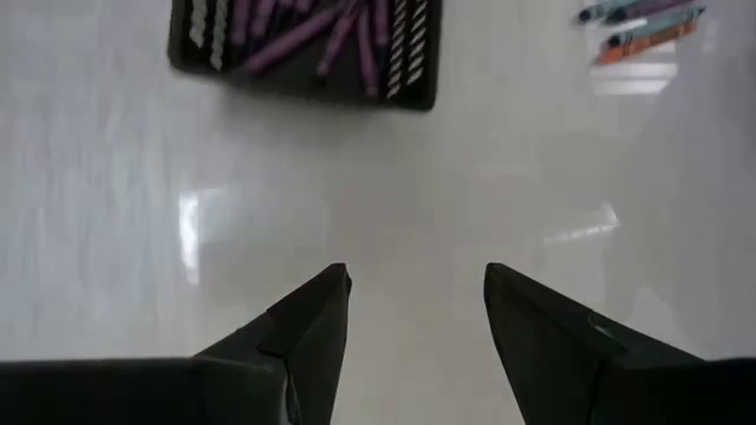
1. If this image is rotated 90 degrees counterclockwise, would the teal crayon near column 644, row 30 end up below or above the gripper?
Above.
2. Is the teal crayon near column 644, row 30 inside a full-height crop that spans from the image's right edge to the gripper?
Yes.
